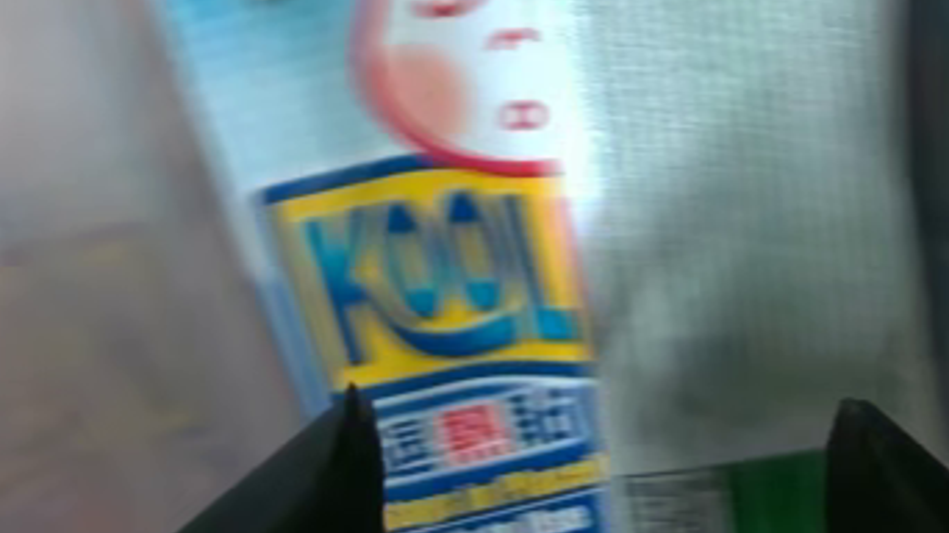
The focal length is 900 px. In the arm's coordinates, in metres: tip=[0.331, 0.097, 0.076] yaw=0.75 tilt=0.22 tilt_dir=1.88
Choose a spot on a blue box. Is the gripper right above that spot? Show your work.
Blue box: pixel (431, 298)
Where the gripper would land: (580, 335)
Error right in the image ≈ -0.023 m
Error up in the image ≈ -0.004 m
Image right, in the arm's axes = (cos(yaw), sin(yaw)) = (cos(0.75), sin(0.75)) = (0.732, 0.682)
Image up, in the arm's axes = (-sin(yaw), cos(yaw)) = (-0.682, 0.732)
Move = error right * image right + error up * image up = -0.023 * (0.732, 0.682) + (-0.004) * (-0.682, 0.732) = (-0.014, -0.019) m
Goal = tip + move = (0.331, 0.097) + (-0.014, -0.019) = (0.317, 0.078) m
Length of the move = sqrt((-0.014)^2 + (-0.019)^2) = 0.024 m
Lined up (within 0.02 m)? 0.024 >= 0.02, so no
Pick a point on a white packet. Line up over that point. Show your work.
White packet: pixel (736, 117)
Where the gripper would land: (580, 335)
Error right in the image ≈ 0.020 m
Error up in the image ≈ 0.032 m
Image right, in the arm's axes = (cos(yaw), sin(yaw)) = (cos(0.75), sin(0.75)) = (0.732, 0.682)
Image up, in the arm's axes = (-sin(yaw), cos(yaw)) = (-0.682, 0.732)
Move = error right * image right + error up * image up = 0.020 * (0.732, 0.682) + 0.032 * (-0.682, 0.732) = (-0.007, 0.037) m
Goal = tip + move = (0.331, 0.097) + (-0.007, 0.037) = (0.324, 0.134) m
Length of the move = sqrt((-0.007)^2 + 0.037^2) = 0.038 m
Lined up before the move (within 0.02 m)? 0.038 >= 0.02, so no
